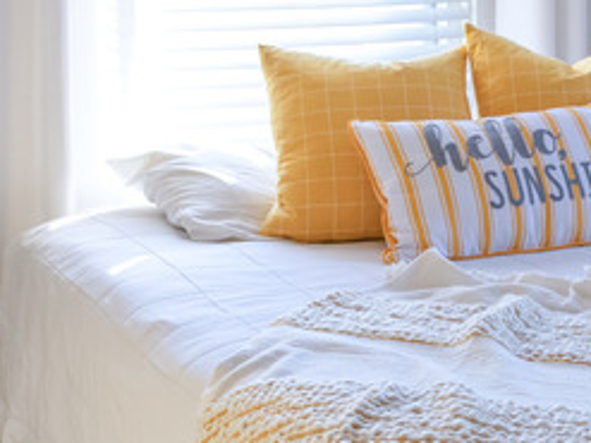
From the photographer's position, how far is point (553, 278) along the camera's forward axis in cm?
268

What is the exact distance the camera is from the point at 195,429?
2.32 m

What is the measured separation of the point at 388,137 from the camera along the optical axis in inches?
125

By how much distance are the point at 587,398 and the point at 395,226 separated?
103 centimetres

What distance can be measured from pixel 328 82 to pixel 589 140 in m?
0.54

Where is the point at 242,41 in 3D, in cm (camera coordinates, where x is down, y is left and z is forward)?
(-42, 12, 386)

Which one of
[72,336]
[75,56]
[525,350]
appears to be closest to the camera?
[525,350]

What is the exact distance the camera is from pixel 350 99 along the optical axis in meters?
3.33

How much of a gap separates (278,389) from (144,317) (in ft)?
1.94

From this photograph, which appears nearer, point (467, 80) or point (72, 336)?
point (72, 336)

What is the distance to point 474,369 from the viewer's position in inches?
88.0

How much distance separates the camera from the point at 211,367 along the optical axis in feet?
7.88

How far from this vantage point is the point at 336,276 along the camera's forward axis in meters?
2.92

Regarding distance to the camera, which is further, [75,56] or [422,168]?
[75,56]

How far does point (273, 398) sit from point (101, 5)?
5.76 feet

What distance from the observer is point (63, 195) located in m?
3.65

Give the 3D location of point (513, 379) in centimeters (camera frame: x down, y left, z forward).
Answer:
(21, -29, 218)

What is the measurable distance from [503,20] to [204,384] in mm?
1950

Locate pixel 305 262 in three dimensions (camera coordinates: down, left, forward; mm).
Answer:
(74, -19, 3046)

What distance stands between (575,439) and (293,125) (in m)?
1.52

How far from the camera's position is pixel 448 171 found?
3117mm

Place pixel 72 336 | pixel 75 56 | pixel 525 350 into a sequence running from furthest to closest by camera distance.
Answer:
pixel 75 56 > pixel 72 336 > pixel 525 350
